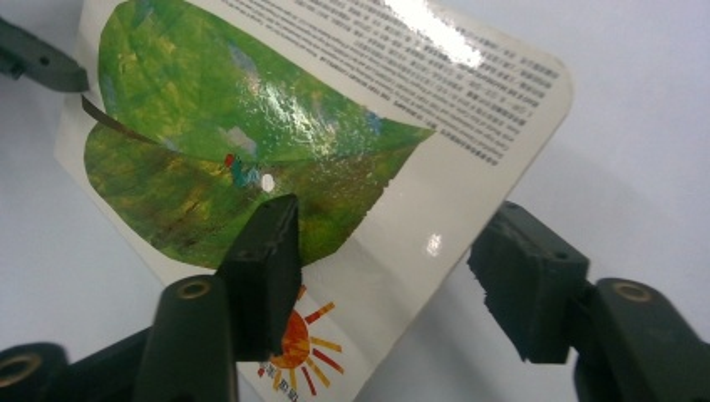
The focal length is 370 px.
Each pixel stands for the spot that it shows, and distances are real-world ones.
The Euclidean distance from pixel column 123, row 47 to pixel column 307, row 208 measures 107 mm.
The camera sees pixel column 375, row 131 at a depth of 100 mm.
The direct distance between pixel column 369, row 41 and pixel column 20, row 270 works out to 186 mm.
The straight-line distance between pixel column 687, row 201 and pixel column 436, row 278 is 115 mm.
